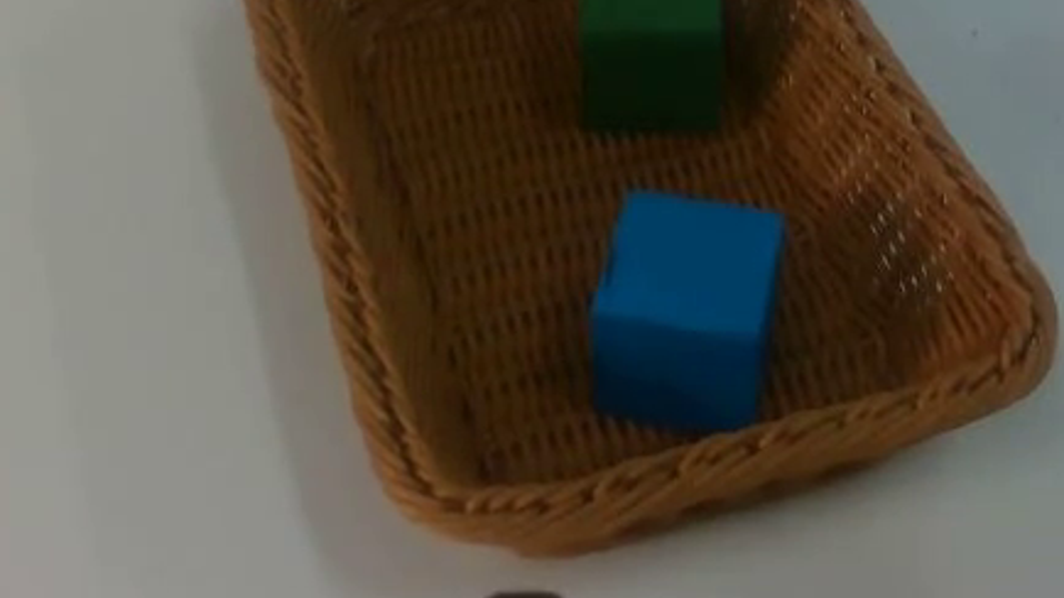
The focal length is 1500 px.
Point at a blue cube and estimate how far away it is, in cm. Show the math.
Location: (682, 302)
Edges: (664, 425), (698, 203)
Span in pixels = √((698 - 664)² + (425 - 203)²) = 225 px
Real span ≈ 6.9 cm
Depth = focal length · real span / span in pixels = 1500 · 6.9 / 225 = 46.0 cm
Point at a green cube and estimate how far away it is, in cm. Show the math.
Location: (650, 20)
Edges: (579, 34), (722, 34)
Span in pixels = 722 - 579 = 143 px
Real span ≈ 4.8 cm
Depth = focal length · real span / span in pixels = 1500 · 4.8 / 143 = 50.3 cm
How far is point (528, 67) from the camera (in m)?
0.563
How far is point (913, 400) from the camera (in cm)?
40.5
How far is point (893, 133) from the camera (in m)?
0.478
